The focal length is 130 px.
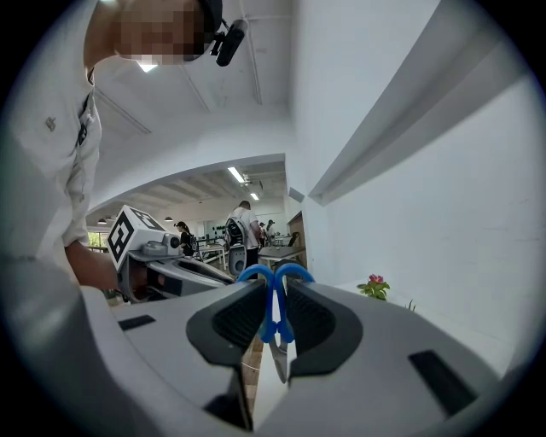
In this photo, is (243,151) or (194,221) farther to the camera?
(194,221)

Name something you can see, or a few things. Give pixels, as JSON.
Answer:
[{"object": "blue scissors", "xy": [270, 309]}]

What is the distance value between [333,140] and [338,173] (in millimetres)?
286

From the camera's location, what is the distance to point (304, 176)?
1.462m

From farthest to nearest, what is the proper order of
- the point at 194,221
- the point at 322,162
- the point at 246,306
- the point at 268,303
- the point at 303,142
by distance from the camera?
the point at 194,221
the point at 303,142
the point at 322,162
the point at 268,303
the point at 246,306

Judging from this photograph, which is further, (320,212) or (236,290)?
(320,212)

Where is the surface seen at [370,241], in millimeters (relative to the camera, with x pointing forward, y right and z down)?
(628, 535, 140)

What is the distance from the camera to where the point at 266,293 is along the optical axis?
10.7 centimetres

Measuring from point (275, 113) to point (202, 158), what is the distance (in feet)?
4.160

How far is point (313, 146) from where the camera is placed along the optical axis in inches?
37.55

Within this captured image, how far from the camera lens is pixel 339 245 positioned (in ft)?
3.491

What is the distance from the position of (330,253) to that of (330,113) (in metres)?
1.247

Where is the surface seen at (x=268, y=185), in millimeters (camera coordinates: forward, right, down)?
(4564, -274, -1140)

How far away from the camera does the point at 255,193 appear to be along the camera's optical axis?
4.547m

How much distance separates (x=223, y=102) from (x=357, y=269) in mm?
2776

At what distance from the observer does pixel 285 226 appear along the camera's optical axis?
450.0 centimetres

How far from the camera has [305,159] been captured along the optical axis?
4.096 feet

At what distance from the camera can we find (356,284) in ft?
2.027
